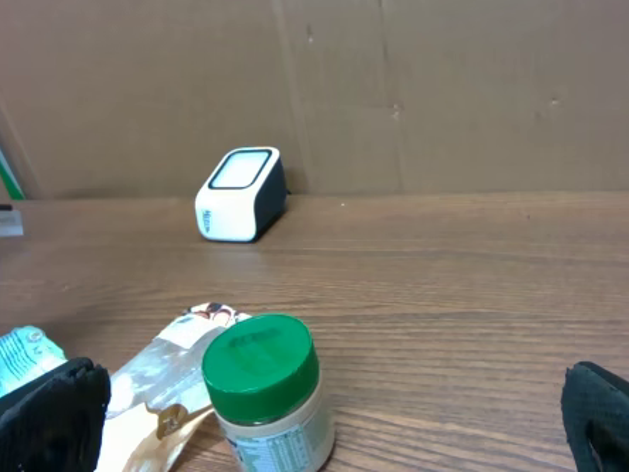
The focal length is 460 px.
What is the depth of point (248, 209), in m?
0.564
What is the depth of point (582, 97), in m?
0.526
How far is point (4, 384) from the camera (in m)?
0.360
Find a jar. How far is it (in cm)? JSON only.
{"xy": [261, 366], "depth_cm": 25.5}
